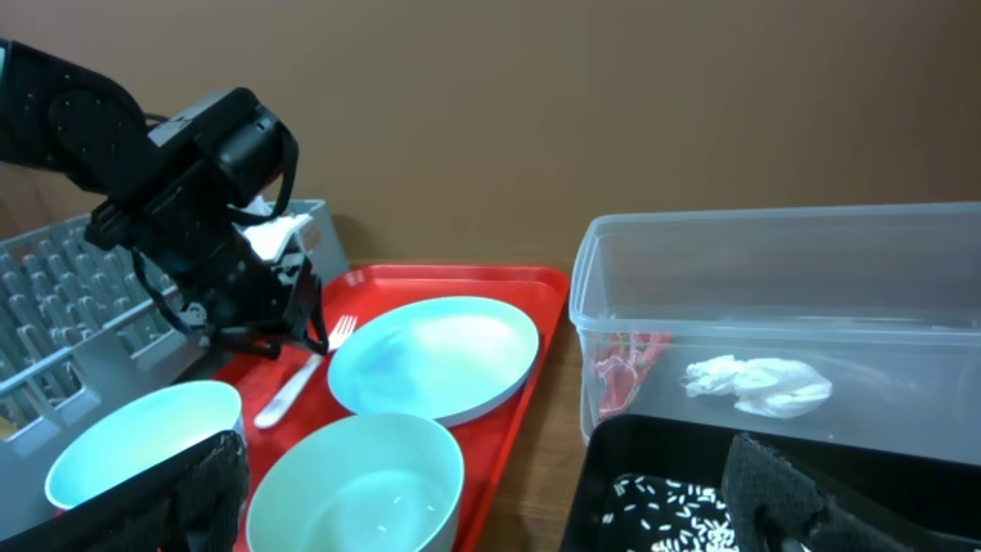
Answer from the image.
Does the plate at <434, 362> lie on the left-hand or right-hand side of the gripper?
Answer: Left.
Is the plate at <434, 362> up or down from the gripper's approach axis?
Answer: Down.
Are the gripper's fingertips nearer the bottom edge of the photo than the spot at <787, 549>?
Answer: No.
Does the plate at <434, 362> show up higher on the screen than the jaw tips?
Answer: Yes.
